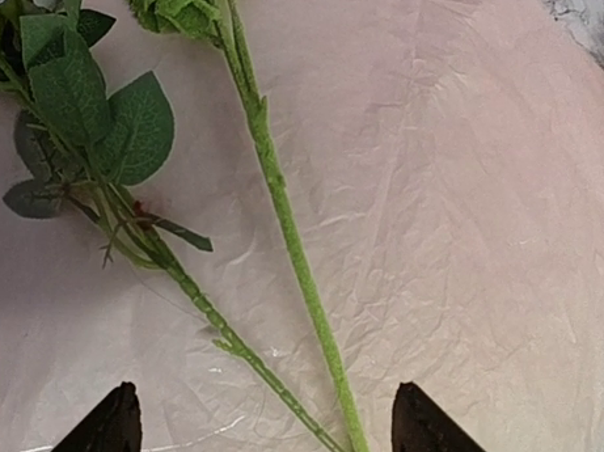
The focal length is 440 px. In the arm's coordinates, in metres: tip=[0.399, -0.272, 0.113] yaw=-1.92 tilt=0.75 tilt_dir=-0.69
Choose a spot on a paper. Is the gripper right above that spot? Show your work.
Paper: at (452, 140)
Going straight down, the gripper lands at: (199, 356)
Gap right in the picture ~ 0.154 m
Gap up in the picture ~ 0.117 m
Picture right, in the arm's axes = (cos(yaw), sin(yaw)) = (cos(-1.92), sin(-1.92)) = (-0.342, -0.940)
Picture up, in the arm's axes = (-sin(yaw), cos(yaw)) = (0.940, -0.342)
Move = gap right * picture right + gap up * picture up = 0.154 * (-0.342, -0.940) + 0.117 * (0.940, -0.342) = (0.057, -0.185) m
New position = tip + move = (0.399, -0.272) + (0.057, -0.185) = (0.456, -0.457) m
Length of the move = sqrt(0.057**2 + (-0.185)**2) = 0.194 m
Lined up (within 0.02 m)? 0.194 >= 0.02, so no
